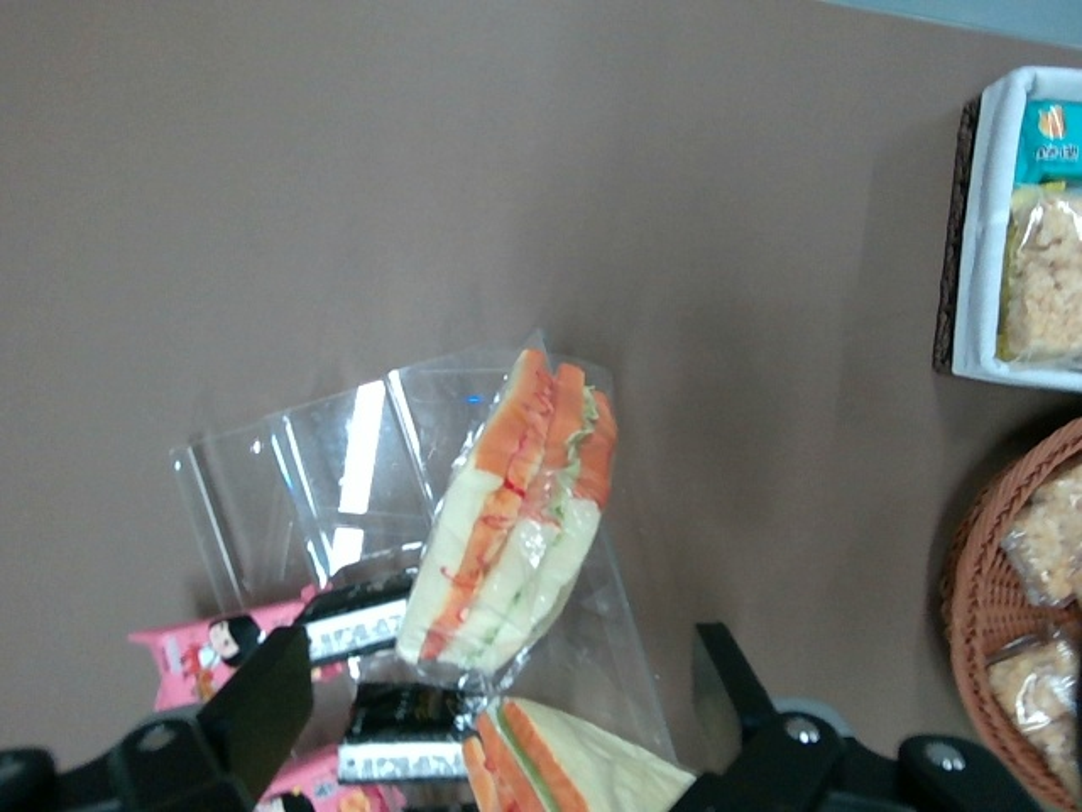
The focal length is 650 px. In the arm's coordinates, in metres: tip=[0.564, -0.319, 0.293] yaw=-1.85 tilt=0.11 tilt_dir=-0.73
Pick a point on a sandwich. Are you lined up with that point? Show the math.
Sandwich: at (516, 516)
Spot straight below the gripper: (511, 559)
Offset right in the picture ≈ 0.002 m
Offset up in the picture ≈ 0.016 m
Picture right, in the arm's axes = (cos(yaw), sin(yaw)) = (cos(-1.85), sin(-1.85)) = (-0.276, -0.961)
Picture up, in the arm's axes = (-sin(yaw), cos(yaw)) = (0.961, -0.276)
Move = offset right * picture right + offset up * picture up = 0.002 * (-0.276, -0.961) + 0.016 * (0.961, -0.276) = (0.015, -0.006) m
Goal = tip + move = (0.564, -0.319) + (0.015, -0.006) = (0.579, -0.325) m
Distance to move = sqrt(0.015^2 + (-0.006)^2) = 0.016 m
Lined up (within 0.02 m)? 0.016 < 0.02, so yes
